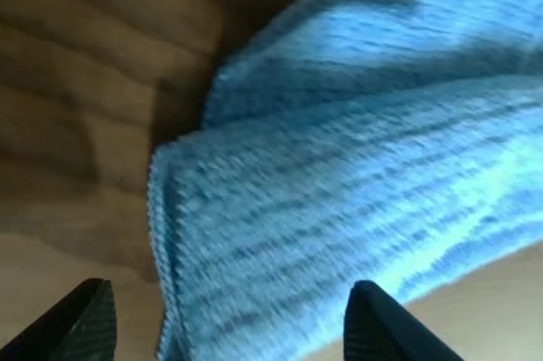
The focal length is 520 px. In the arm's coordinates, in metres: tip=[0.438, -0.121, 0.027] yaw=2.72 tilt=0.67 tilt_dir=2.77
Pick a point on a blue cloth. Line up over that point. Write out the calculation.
Blue cloth: pixel (437, 117)
Going straight down, the gripper lands at: (172, 260)
Gap right in the image: about 0.089 m
Gap up in the image: about 0.010 m
Image right, in the arm's axes = (cos(yaw), sin(yaw)) = (cos(2.72), sin(2.72)) = (-0.912, 0.409)
Image up, in the arm's axes = (-sin(yaw), cos(yaw)) = (-0.409, -0.912)
Move = gap right * image right + gap up * image up = 0.089 * (-0.912, 0.409) + 0.010 * (-0.409, -0.912) = (-0.085, 0.027) m
New position = tip + move = (0.438, -0.121) + (-0.085, 0.027) = (0.353, -0.094) m
Distance to move = sqrt((-0.085)^2 + 0.027^2) = 0.089 m
Lined up before the move (within 0.02 m)? 0.089 >= 0.02, so no
